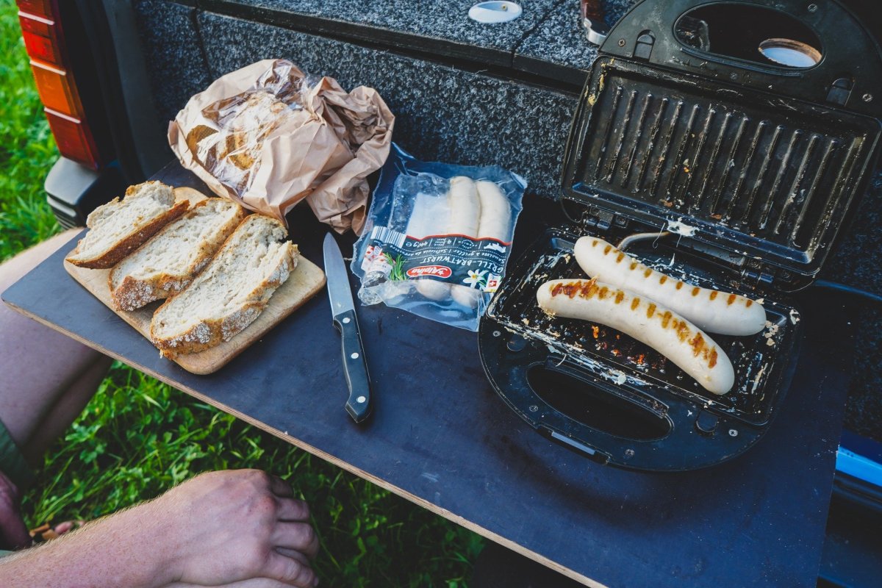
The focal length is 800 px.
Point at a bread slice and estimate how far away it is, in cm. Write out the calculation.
Location: (226, 290)
Edge pixels: (160, 352), (286, 232)
Apparent span = √((286 − 160)² + (352 − 232)²) = 174 px
True span ≈ 15.6 cm
Distance from the camera = focal length × true span / apparent span = 800 × 15.6 / 174 = 71.7 cm
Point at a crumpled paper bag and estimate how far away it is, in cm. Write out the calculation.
Location: (285, 142)
Edge pixels: (170, 123), (385, 158)
Apparent span = √((385 − 170)² + (158 − 123)²) = 218 px
True span ≈ 20.9 cm
Distance from the camera = focal length × true span / apparent span = 800 × 20.9 / 218 = 76.7 cm
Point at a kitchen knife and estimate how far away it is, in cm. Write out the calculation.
Location: (347, 331)
Edge pixels: (329, 233), (362, 420)
Apparent span = √((362 − 329)² + (420 − 233)²) = 190 px
True span ≈ 16.0 cm
Distance from the camera = focal length × true span / apparent span = 800 × 16.0 / 190 = 67.4 cm
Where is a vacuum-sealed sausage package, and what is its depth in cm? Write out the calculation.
Location: (436, 238)
Edge pixels: (392, 305), (491, 166)
Apparent span = √((491 − 392)² + (305 − 166)²) = 171 px
True span ≈ 15.7 cm
Distance from the camera = focal length × true span / apparent span = 800 × 15.7 / 171 = 73.5 cm
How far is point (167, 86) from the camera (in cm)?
96.6
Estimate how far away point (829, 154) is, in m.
0.621
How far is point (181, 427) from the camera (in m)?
1.021
